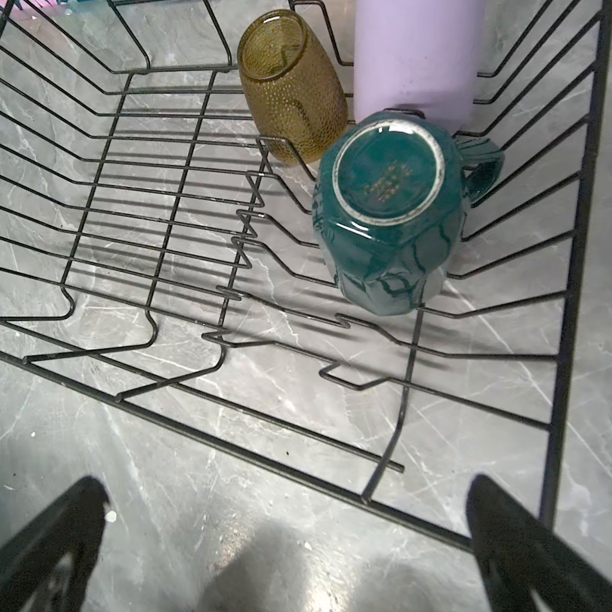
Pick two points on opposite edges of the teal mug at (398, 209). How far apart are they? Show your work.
Actual span ≈ 6.9 cm
Opposite edges: (320, 169), (459, 241)
Span in the image = √((459 − 320)² + (241 − 169)²) = 157 px
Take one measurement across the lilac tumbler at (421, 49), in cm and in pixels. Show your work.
Actual span ≈ 6.3 cm
Opposite edges: (355, 47), (479, 52)
Span in the image = √((479 − 355)² + (52 − 47)²) = 124 px
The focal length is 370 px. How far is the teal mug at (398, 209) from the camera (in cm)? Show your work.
Depth = focal length × actual span / span in the image = 370 × 6.9 / 157 = 16.3 cm
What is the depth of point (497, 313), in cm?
25.8
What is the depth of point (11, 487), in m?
0.360
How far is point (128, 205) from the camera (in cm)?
38.7
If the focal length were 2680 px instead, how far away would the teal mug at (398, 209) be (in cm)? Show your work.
Depth = focal length × actual span / span in the image = 2680 × 6.9 / 157 = 117.8 cm
